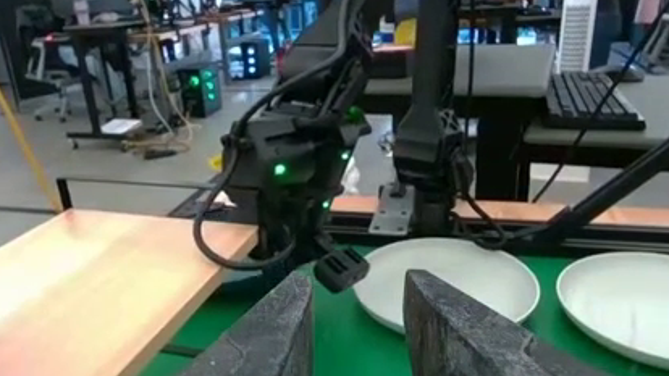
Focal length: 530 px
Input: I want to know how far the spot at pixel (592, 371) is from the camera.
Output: 0.065 m
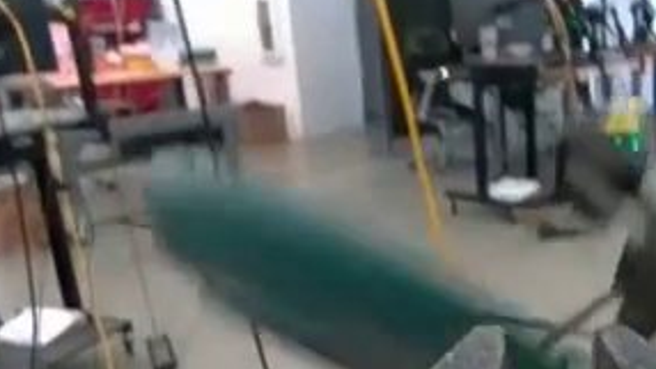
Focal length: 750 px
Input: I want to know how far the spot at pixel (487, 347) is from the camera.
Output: 0.094 m
